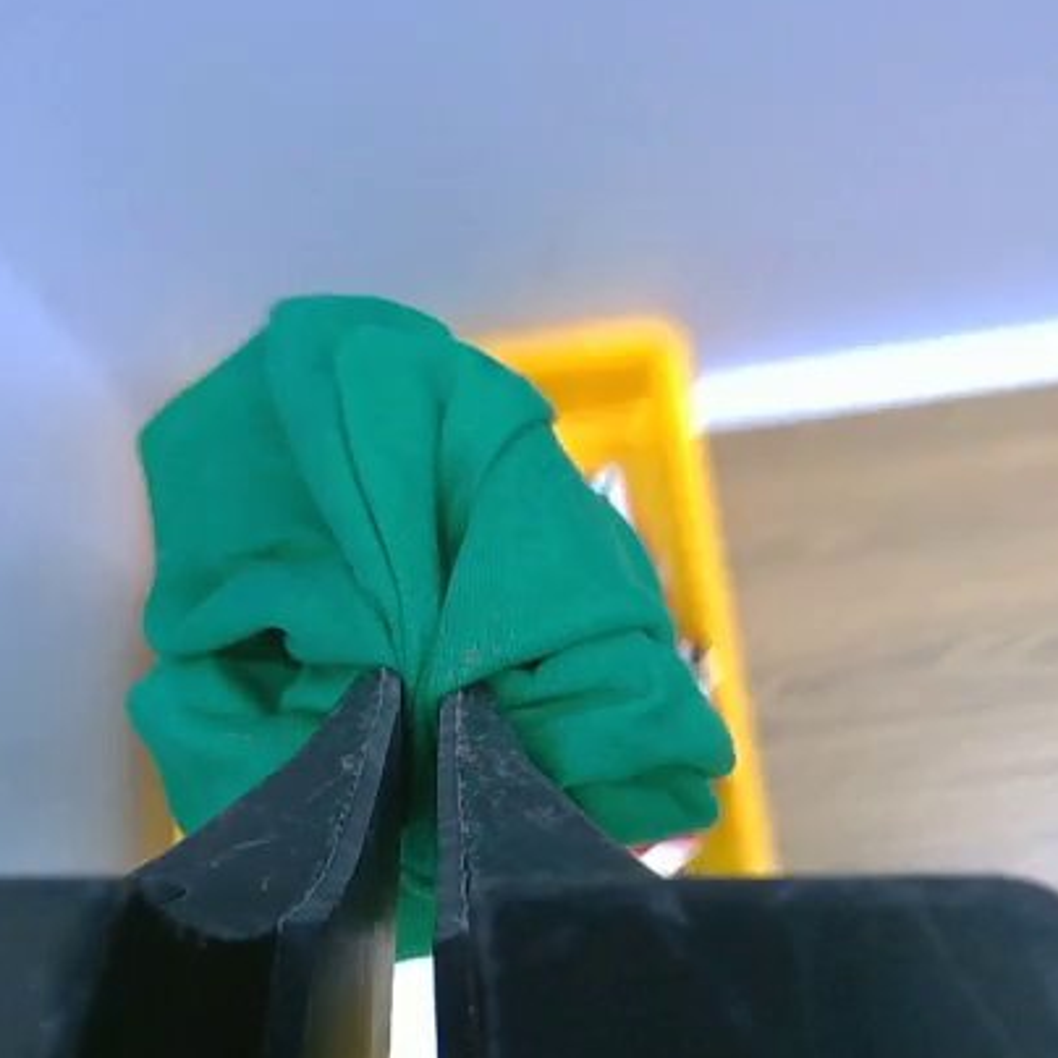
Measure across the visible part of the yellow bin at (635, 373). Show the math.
Physical size ≈ 24.6 cm
Opposite edges: (577, 326), (767, 800)
Size in the image = √((767 − 577)² + (800 − 326)²) = 511 px
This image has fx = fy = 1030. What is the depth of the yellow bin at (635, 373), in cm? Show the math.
Depth = focal length × physical size ÷ size in the image = 1030 × 24.6 ÷ 511 = 49.6 cm
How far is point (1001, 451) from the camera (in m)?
0.534
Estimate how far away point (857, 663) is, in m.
0.504
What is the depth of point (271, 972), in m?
0.050
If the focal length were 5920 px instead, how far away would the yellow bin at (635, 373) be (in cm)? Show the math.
Depth = focal length × physical size ÷ size in the image = 5920 × 24.6 ÷ 511 = 285.0 cm
